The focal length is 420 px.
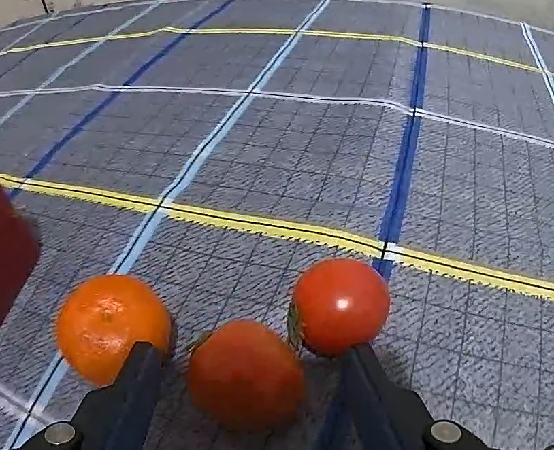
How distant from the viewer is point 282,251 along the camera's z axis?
170 mm

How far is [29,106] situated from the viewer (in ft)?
0.98

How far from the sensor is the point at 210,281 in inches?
6.41

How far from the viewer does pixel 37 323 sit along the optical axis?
153mm

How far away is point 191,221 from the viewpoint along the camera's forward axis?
7.31 inches

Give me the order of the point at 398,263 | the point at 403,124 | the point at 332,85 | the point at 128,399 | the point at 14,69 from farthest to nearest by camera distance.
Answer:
the point at 14,69 → the point at 332,85 → the point at 403,124 → the point at 398,263 → the point at 128,399

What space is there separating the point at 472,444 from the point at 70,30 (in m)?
0.55

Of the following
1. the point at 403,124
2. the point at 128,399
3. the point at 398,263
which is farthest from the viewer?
the point at 403,124

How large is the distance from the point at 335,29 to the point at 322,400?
305 mm

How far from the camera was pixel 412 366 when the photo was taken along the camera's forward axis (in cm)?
13.1

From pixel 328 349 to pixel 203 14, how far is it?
0.38 metres

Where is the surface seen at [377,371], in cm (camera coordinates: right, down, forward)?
(2.5, 3.6, 9.7)

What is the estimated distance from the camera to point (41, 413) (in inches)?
4.93

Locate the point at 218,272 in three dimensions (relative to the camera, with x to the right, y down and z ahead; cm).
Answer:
(-2.3, 1.9, 16.6)

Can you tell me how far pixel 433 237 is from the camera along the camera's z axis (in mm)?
168

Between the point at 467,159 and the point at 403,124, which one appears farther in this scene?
the point at 403,124

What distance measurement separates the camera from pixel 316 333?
4.86 inches

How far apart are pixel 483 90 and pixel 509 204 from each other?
4.44 inches

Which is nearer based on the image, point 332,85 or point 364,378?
point 364,378

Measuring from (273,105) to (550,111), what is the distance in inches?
7.38

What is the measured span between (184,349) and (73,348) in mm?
41

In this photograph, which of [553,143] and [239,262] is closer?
[239,262]

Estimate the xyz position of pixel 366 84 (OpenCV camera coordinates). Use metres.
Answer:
(0.059, -0.091, 0.257)
